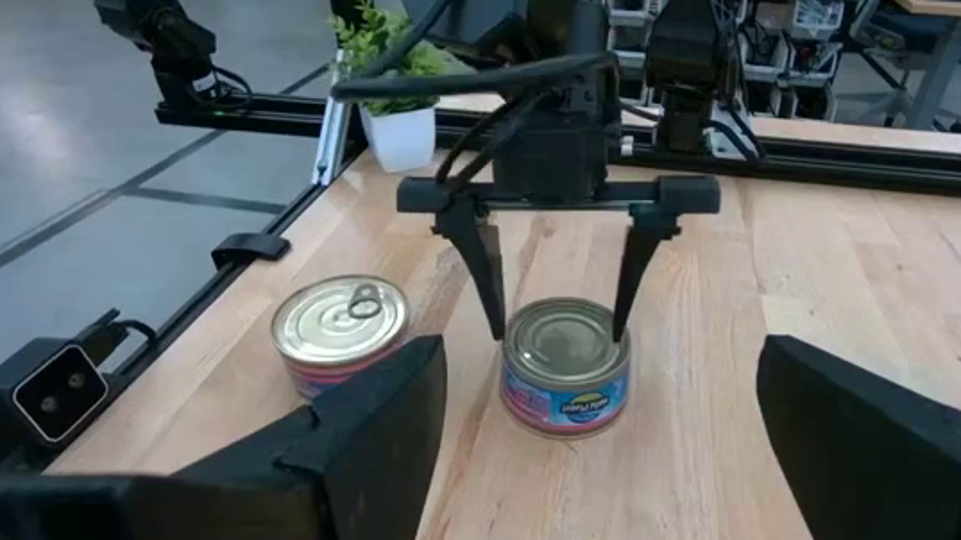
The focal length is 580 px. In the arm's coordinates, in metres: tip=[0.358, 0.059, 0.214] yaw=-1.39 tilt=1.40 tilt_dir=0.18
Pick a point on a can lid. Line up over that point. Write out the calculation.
Can lid: at (562, 351)
Going straight down, the gripper lands: below the image
Error right in the image ~ 0.000 m
Error up in the image ~ 0.186 m
Image right, in the arm's axes = (cos(yaw), sin(yaw)) = (cos(-1.39), sin(-1.39)) = (0.180, -0.984)
Image up, in the arm's axes = (-sin(yaw), cos(yaw)) = (0.984, 0.180)
Move = error right * image right + error up * image up = 0.000 * (0.180, -0.984) + 0.186 * (0.984, 0.180) = (0.183, 0.033) m
Target = tip + move = (0.358, 0.059) + (0.183, 0.033) = (0.541, 0.092) m
Distance to move = sqrt(0.183**2 + 0.033**2) = 0.186 m
Lined up before the move (within 0.02 m)? 0.186 >= 0.02, so no
